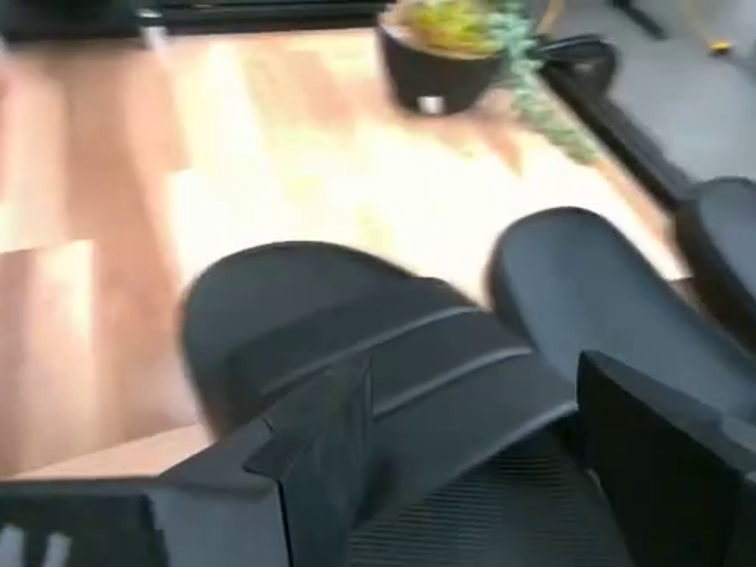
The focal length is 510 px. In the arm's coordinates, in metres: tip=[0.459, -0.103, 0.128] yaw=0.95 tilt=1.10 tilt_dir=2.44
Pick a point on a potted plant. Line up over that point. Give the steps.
Potted plant: at (455, 57)
Going straight down, the gripper lands at: (464, 416)
Error right in the image ≈ 0.013 m
Error up in the image ≈ 0.292 m
Image right, in the arm's axes = (cos(yaw), sin(yaw)) = (cos(0.95), sin(0.95)) = (0.582, 0.813)
Image up, in the arm's axes = (-sin(yaw), cos(yaw)) = (-0.813, 0.582)
Move = error right × image right + error up × image up = 0.013 × (0.582, 0.813) + 0.292 × (-0.813, 0.582) = (-0.230, 0.181) m
New position = tip + move = (0.459, -0.103) + (-0.230, 0.181) = (0.229, 0.078) m
Length of the move = √((-0.230)² + 0.181²) = 0.293 m
Already lined up (within 0.02 m)? 0.293 ≥ 0.02, so no
